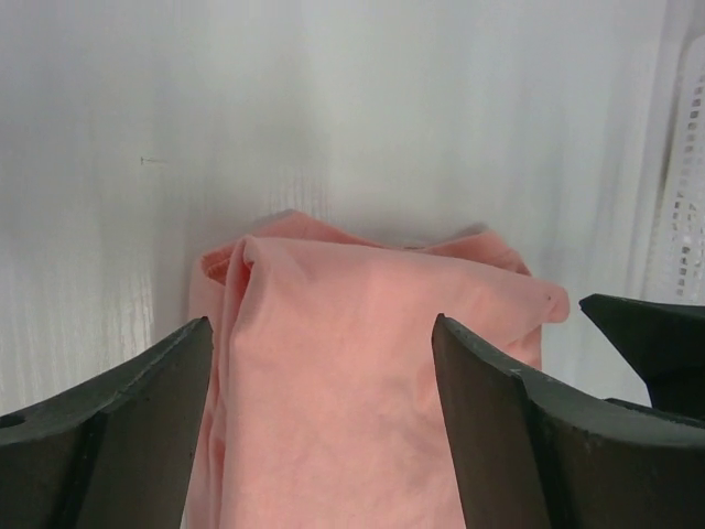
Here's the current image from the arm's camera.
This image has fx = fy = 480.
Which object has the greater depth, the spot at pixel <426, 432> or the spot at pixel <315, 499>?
The spot at pixel <426, 432>.
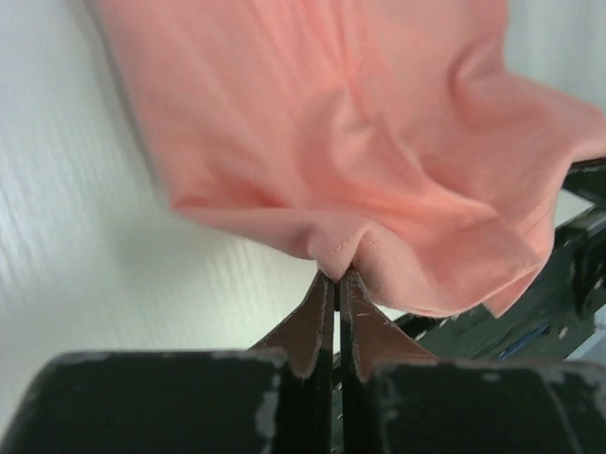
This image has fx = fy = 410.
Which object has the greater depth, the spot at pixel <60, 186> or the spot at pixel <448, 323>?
The spot at pixel <448, 323>.
